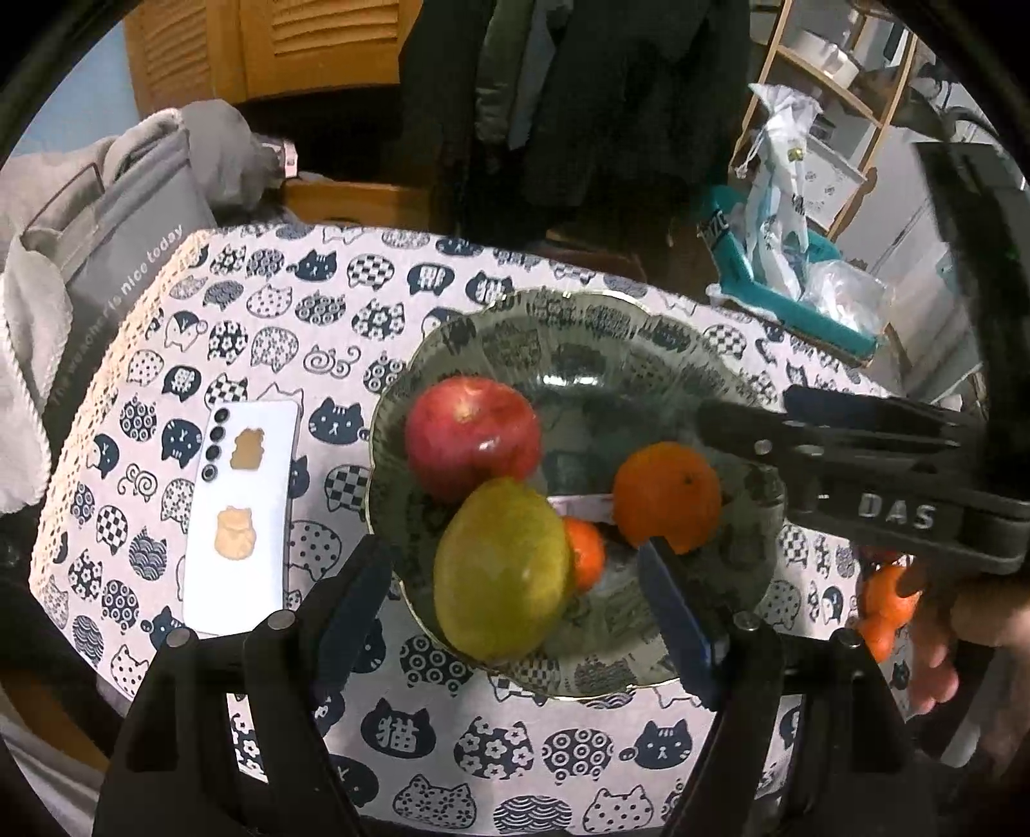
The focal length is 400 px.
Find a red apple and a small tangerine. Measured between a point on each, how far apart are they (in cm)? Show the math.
Red apple: at (474, 435), depth ≈ 19.2 cm
Small tangerine: at (586, 554), depth ≈ 19.5 cm
Offset in the image plane ≈ 8.4 cm
Depth offset = 19.5 − 19.2 = 0.3 cm
Straight-line distance = √(offset in the image plane² + depth offset²) = √(8.4² + 0.3²) = 8.4 cm
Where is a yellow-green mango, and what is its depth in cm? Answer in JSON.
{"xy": [503, 570], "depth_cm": 14.7}
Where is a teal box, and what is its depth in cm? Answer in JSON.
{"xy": [792, 303], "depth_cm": 42.0}
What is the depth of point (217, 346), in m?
0.250
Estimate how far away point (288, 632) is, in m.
0.065
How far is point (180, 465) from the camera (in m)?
0.211
